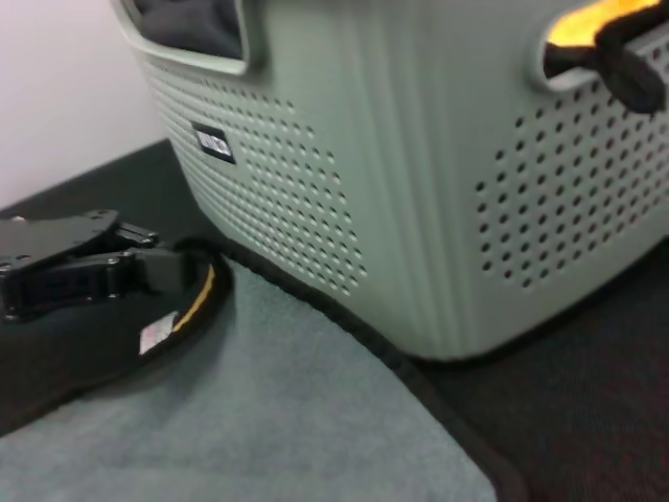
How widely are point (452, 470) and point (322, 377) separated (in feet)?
0.29

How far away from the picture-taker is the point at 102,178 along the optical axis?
65.9 cm

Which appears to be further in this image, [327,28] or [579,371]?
[579,371]

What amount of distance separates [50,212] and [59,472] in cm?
35.1

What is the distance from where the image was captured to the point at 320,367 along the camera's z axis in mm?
337

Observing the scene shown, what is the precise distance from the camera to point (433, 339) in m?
0.31

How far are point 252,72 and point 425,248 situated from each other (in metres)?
0.11

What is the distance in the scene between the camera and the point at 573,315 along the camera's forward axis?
13.12 inches

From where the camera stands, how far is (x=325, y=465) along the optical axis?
11.23 inches

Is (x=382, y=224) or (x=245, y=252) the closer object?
(x=382, y=224)

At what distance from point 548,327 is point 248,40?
20.5 centimetres

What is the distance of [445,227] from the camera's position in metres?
0.26

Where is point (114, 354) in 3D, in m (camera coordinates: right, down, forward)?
(-0.140, 0.062, 0.392)

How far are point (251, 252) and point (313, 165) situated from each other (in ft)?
0.51

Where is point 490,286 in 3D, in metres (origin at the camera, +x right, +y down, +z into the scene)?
(0.068, 0.015, 0.288)

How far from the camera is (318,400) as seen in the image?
1.049 feet

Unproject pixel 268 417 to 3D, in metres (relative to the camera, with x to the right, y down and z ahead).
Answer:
(-0.037, 0.082, 0.317)

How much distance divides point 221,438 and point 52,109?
467 millimetres

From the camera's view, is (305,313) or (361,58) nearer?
(361,58)

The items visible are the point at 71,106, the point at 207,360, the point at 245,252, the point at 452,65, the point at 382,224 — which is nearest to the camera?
the point at 452,65

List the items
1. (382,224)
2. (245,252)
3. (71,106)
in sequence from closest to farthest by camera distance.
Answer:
(382,224)
(245,252)
(71,106)

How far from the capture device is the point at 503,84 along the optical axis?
234 millimetres

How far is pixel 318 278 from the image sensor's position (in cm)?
35.9
